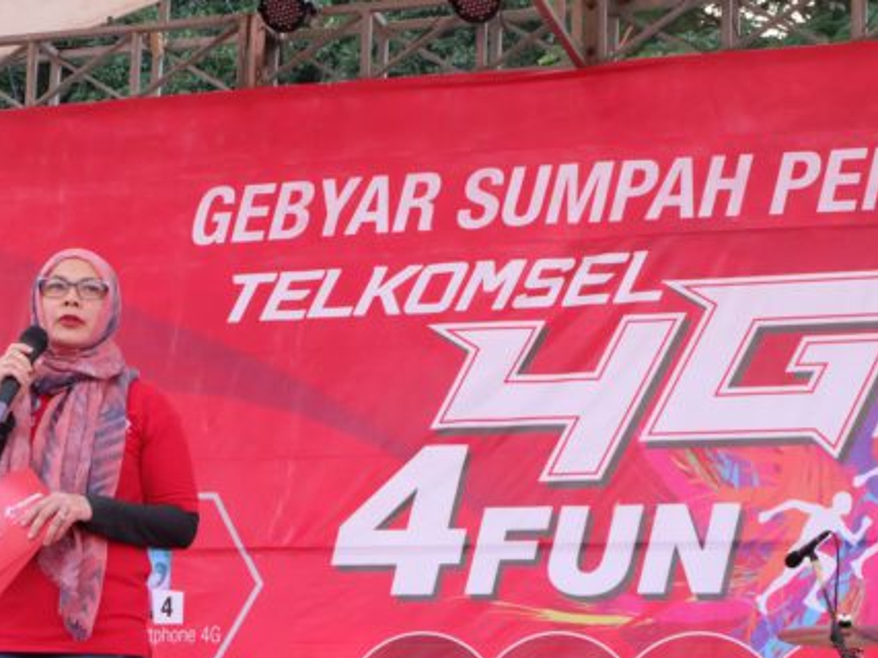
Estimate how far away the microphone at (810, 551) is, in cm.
595.0
